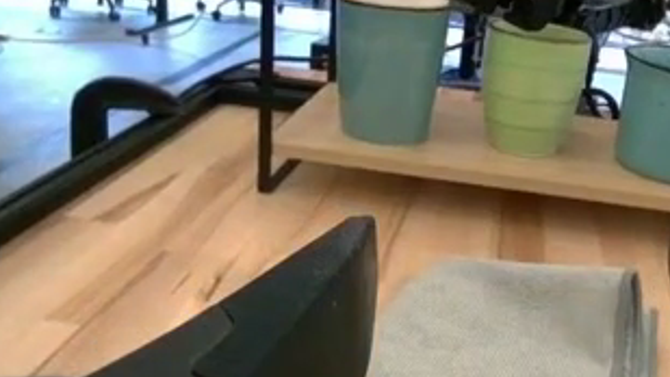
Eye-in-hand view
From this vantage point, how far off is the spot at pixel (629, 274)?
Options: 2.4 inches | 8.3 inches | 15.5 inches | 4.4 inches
15.5 inches
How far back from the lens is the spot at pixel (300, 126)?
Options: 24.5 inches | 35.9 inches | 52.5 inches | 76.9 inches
24.5 inches
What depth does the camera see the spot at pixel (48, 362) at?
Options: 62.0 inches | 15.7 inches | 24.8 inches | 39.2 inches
15.7 inches
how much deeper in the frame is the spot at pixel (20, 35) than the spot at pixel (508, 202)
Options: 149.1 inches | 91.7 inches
149.1 inches
